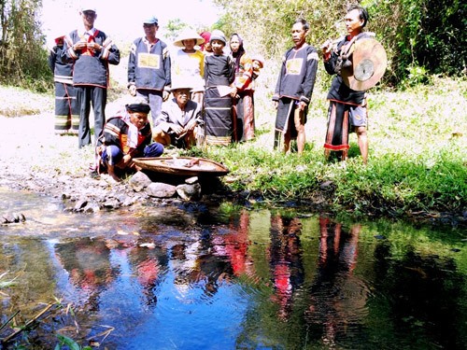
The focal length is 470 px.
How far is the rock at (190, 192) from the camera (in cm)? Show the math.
Edge pixels: (176, 190), (201, 190)
Physical span: about 27.3 cm
Span in pixels = 201 - 176 = 25 px
Distance = focal length * physical span / span in pixels = 470 * 27.3 / 25 = 513.2 cm
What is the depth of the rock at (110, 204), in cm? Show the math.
Edge pixels: (102, 204), (120, 204)
Physical span: about 17.4 cm
Span in pixels = 120 - 102 = 18 px
Distance = focal length * physical span / span in pixels = 470 * 17.4 / 18 = 454.3 cm
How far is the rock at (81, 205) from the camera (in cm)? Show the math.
Edge pixels: (85, 199), (75, 210)
Physical span: about 14.0 cm
Span in pixels = sqrt((85 - 75)^2 + (210 - 199)^2) = 15 px
Distance = focal length * physical span / span in pixels = 470 * 14.0 / 15 = 438.7 cm
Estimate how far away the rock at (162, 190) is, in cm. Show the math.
Edge pixels: (146, 188), (176, 192)
Physical span: about 33.3 cm
Span in pixels = sqrt((176 - 146)^2 + (192 - 188)^2) = 30 px
Distance = focal length * physical span / span in pixels = 470 * 33.3 / 30 = 521.7 cm
